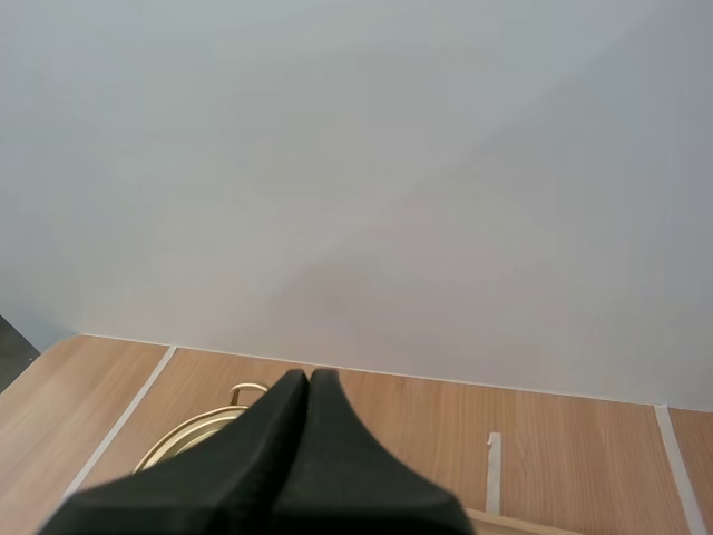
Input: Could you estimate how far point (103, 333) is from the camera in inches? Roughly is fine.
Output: 26 inches.
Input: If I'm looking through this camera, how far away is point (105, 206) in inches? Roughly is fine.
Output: 19 inches.
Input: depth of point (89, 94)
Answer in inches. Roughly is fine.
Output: 15 inches.
